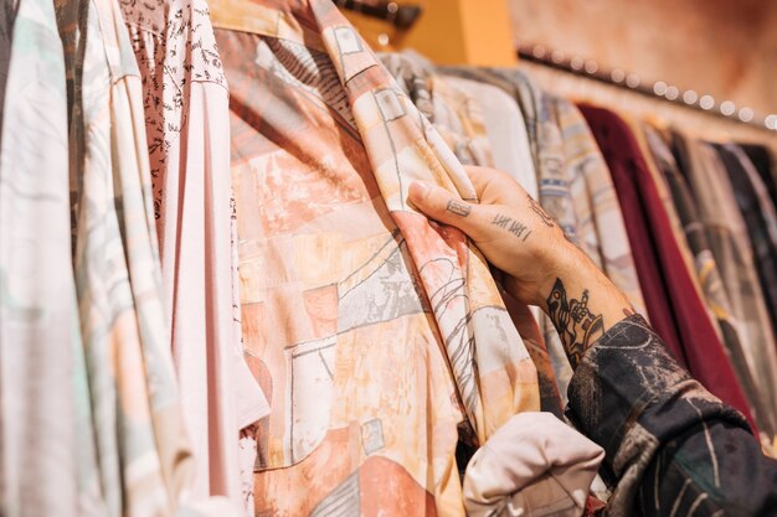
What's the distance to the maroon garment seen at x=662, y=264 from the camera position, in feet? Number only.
5.2
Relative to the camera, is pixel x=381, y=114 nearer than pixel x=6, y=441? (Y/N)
N
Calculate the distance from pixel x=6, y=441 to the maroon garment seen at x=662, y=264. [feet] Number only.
3.3
